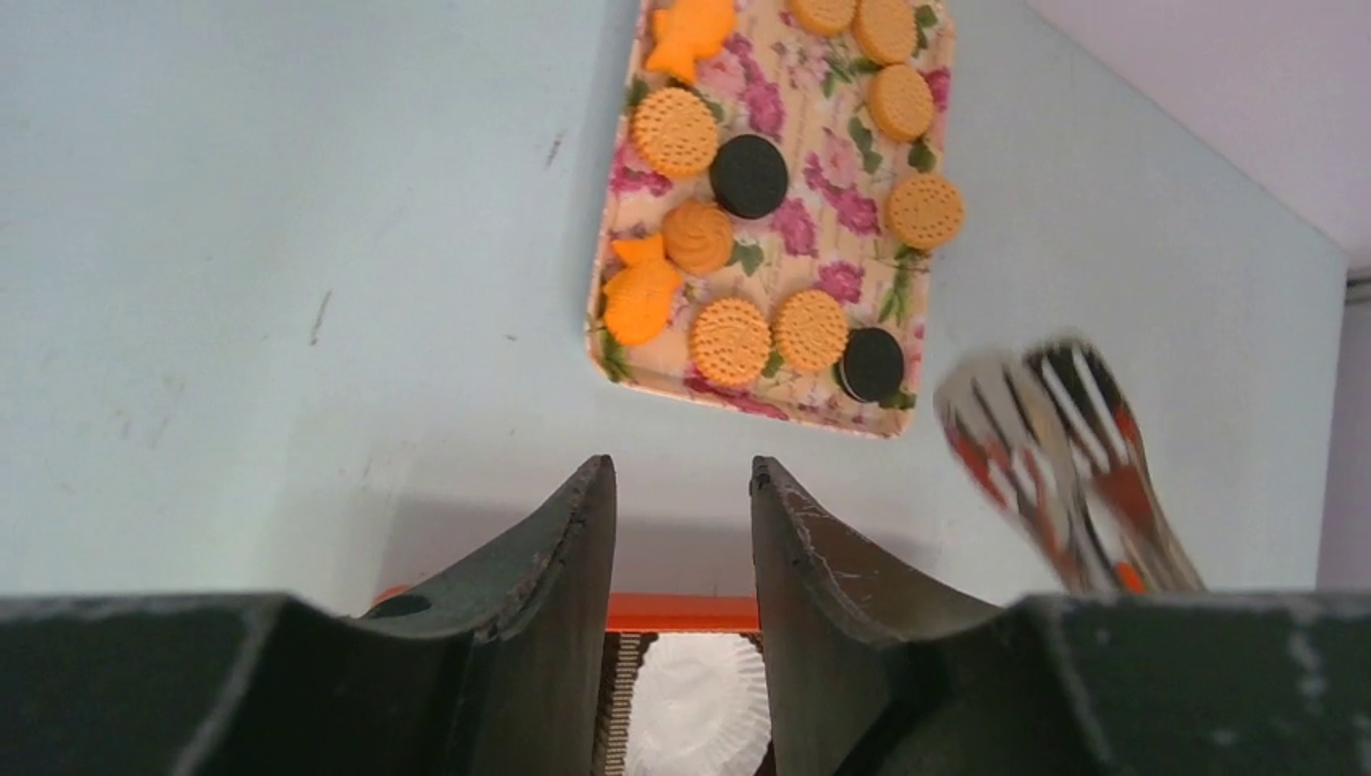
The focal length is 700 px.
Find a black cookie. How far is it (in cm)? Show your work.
Location: (749, 178)
Opposite edges: (737, 138), (761, 217)
Apparent size = √((761 − 737)² + (217 − 138)²) = 83 px
True size ≈ 4.5 cm
Depth = focal length × true size ÷ apparent size = 700 × 4.5 ÷ 83 = 38.0 cm
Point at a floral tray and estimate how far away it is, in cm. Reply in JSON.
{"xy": [783, 84], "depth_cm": 41.1}
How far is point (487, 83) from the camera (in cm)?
34.2
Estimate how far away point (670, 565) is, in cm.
37.0
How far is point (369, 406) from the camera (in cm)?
31.2
